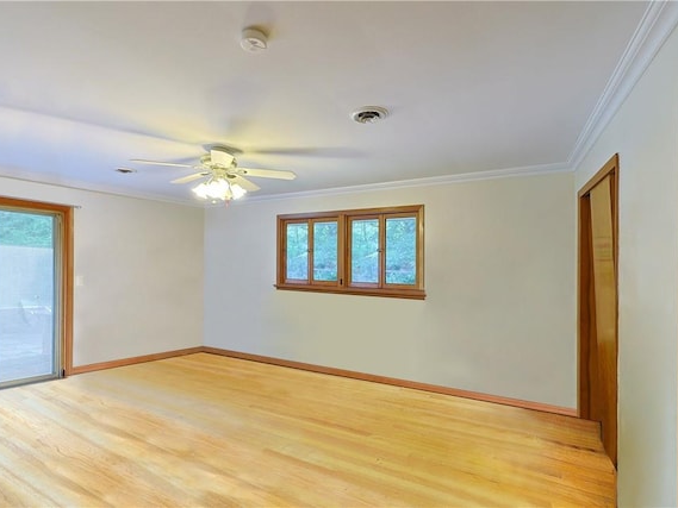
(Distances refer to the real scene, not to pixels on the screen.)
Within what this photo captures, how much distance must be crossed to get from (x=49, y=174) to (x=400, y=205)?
3935 millimetres

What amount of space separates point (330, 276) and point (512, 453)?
9.26 ft

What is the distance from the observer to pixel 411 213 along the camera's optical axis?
14.6 ft

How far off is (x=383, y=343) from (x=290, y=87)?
324 centimetres

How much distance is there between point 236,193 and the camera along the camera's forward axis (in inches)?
130

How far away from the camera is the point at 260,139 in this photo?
2.98 m

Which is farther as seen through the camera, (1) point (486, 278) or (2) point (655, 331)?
(1) point (486, 278)

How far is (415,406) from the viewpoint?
374 centimetres

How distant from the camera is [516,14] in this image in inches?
57.8

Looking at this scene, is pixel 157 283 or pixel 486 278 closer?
pixel 486 278

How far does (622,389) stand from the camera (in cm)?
207

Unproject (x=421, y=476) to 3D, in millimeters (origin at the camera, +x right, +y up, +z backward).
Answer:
(532, -1441, -2491)

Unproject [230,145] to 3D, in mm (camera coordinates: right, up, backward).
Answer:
(-879, 879, -3115)

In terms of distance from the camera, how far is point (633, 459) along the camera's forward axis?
1.87m

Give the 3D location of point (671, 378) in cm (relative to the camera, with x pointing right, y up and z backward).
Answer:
(122, -46, -142)

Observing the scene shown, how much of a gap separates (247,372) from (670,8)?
15.9 ft

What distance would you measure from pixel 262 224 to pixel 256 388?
232cm

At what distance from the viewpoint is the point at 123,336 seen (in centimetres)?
513

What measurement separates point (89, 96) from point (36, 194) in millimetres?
2925

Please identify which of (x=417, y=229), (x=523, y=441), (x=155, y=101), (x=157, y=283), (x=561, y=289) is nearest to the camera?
(x=155, y=101)

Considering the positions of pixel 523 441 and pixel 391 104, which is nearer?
pixel 391 104

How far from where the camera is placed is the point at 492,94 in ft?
7.12

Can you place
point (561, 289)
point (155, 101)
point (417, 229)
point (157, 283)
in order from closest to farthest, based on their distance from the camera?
point (155, 101) → point (561, 289) → point (417, 229) → point (157, 283)
